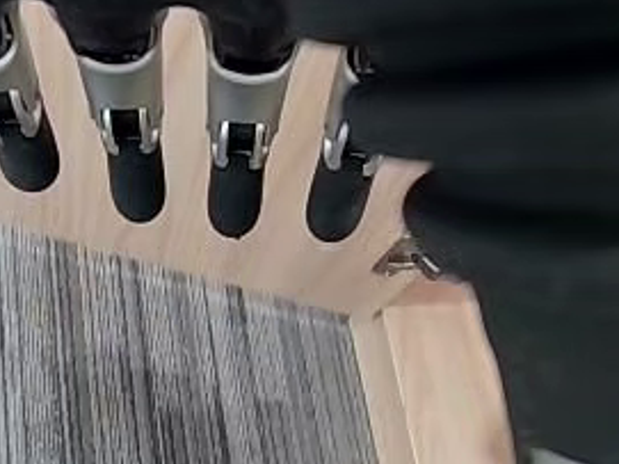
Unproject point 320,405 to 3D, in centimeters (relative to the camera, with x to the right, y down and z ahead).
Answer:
(1.3, 16.2, 67.7)

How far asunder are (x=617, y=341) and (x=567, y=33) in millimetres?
23

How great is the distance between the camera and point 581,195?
60 mm

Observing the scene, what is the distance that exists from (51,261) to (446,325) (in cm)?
36.8

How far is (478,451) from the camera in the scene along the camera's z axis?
25.17 inches

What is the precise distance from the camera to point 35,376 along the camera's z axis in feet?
1.935

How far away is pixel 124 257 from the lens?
0.668 metres

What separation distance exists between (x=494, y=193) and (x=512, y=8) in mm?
13

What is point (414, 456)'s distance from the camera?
0.625m

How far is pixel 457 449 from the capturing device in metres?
0.634

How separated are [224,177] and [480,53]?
0.437 ft

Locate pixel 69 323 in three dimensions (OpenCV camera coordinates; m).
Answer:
(-0.214, 0.078, 0.624)

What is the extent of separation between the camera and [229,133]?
0.576ft

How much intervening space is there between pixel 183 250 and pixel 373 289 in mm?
173

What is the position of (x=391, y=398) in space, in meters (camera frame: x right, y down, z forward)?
(0.076, 0.151, 0.664)

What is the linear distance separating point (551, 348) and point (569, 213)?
0.037 feet

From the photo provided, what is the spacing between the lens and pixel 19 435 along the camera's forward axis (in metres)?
0.559

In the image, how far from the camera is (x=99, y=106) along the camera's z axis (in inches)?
6.33
